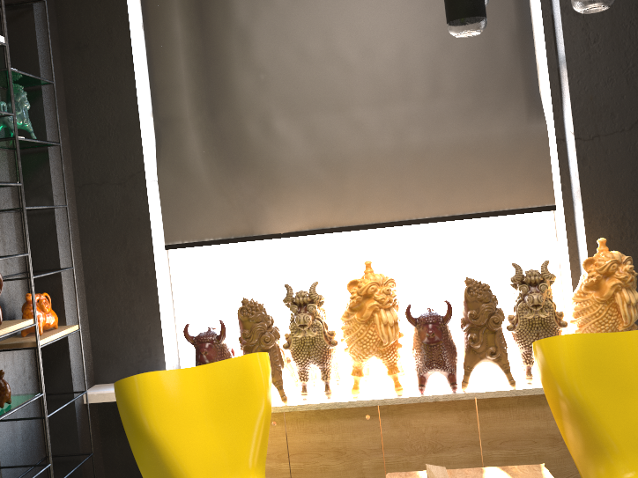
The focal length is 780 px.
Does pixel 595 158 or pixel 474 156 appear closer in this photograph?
pixel 595 158

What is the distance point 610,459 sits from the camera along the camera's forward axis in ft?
9.56

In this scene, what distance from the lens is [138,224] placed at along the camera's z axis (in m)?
4.46

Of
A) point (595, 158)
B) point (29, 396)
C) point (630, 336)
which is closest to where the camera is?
point (630, 336)

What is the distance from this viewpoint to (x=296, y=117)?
4332 mm

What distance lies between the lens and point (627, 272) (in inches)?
139

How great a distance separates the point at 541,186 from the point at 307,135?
50.9 inches

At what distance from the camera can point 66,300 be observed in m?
4.25

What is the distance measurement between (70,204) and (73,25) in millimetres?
1052

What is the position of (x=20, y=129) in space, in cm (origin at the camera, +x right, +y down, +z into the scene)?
(-164, -60, 419)

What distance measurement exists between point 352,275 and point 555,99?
1.50 m

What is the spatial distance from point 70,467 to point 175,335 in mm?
944

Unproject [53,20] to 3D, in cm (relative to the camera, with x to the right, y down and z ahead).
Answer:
(-154, -126, 439)

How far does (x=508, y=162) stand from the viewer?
424 centimetres

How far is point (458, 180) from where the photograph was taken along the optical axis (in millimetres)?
4273

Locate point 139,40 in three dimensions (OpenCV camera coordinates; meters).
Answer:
(-1.07, -1.18, 4.55)

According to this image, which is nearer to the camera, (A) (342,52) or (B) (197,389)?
(B) (197,389)

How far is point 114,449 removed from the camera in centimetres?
456

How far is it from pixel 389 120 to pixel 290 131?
1.82ft

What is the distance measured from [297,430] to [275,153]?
1.50m

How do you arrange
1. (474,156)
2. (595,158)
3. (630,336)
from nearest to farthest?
(630,336) < (595,158) < (474,156)

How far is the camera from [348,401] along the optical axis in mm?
3746

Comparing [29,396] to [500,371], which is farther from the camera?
[500,371]
